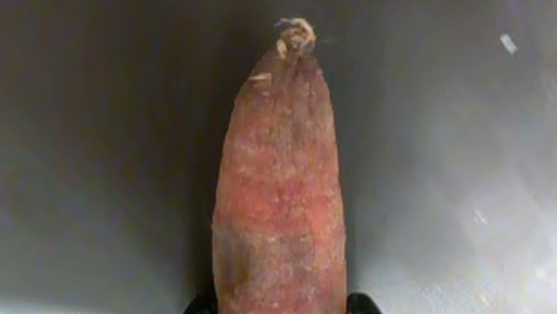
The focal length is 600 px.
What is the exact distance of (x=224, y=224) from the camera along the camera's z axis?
79 mm

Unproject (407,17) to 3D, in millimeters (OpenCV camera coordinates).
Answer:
(18, -20, 82)

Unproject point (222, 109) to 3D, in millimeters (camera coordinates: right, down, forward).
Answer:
(-8, -7, 82)

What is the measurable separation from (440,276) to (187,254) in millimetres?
45

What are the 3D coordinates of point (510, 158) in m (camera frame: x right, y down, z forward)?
(0.038, 0.000, 0.098)

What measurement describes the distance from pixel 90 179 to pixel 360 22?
0.140 ft

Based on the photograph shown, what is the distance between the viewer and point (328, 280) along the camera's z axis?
0.081 m

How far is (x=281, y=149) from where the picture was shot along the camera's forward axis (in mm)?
75

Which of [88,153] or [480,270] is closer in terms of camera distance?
[88,153]

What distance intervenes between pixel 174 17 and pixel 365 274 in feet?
0.175

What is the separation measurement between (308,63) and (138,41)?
2.2 centimetres

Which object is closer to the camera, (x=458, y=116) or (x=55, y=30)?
(x=55, y=30)

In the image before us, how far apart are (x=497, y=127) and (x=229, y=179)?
0.045 m

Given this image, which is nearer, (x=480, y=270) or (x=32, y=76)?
(x=32, y=76)

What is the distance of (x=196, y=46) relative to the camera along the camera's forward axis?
0.077 meters

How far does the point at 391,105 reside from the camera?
3.46 inches

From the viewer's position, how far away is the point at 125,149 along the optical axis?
0.265ft

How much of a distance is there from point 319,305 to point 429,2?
4.4cm

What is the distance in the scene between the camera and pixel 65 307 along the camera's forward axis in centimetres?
9.0

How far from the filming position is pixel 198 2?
0.074 metres

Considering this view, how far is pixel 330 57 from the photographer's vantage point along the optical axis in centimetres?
8.2
